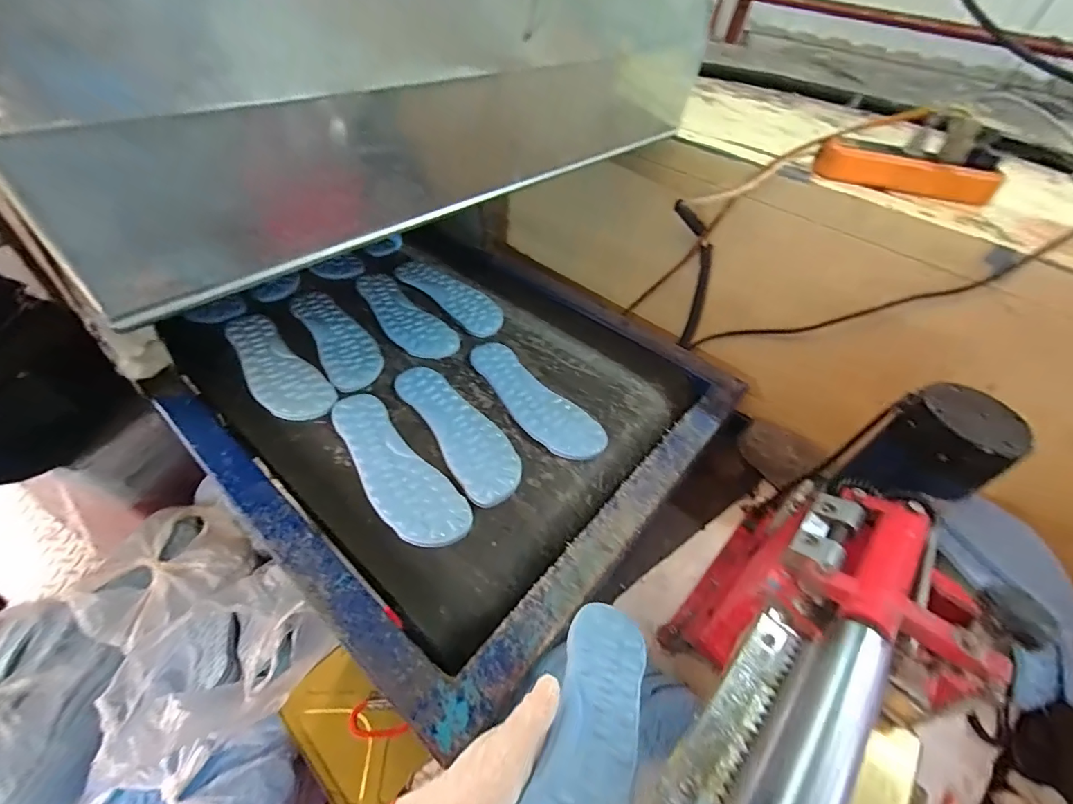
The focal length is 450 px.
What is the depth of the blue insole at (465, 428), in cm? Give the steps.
Opposite edges: (418, 366), (508, 497)
Physical size ~ 20.1 cm
Apparent size = sqrt((508 - 418)**2 + (497 - 366)**2) = 159 px
Distance = focal length * physical size / apparent size = 450 * 20.1 / 159 = 56.9 cm
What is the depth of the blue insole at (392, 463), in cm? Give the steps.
Opposite edges: (335, 403), (456, 542)
Physical size ~ 21.1 cm
Apparent size = sqrt((456 - 335)**2 + (542 - 403)**2) = 184 px
Distance = focal length * physical size / apparent size = 450 * 21.1 / 184 = 51.6 cm
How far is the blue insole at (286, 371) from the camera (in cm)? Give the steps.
Opposite edges: (228, 323), (319, 418)
Physical size ~ 17.9 cm
Apparent size = sqrt((319 - 228)**2 + (418 - 323)**2) = 132 px
Distance = focal length * physical size / apparent size = 450 * 17.9 / 132 = 61.0 cm
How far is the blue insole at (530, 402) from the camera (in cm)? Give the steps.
Opposite edges: (471, 351), (597, 455)
Physical size ~ 22.2 cm
Apparent size = sqrt((597 - 471)**2 + (455 - 351)**2) = 163 px
Distance = focal length * physical size / apparent size = 450 * 22.2 / 163 = 61.3 cm
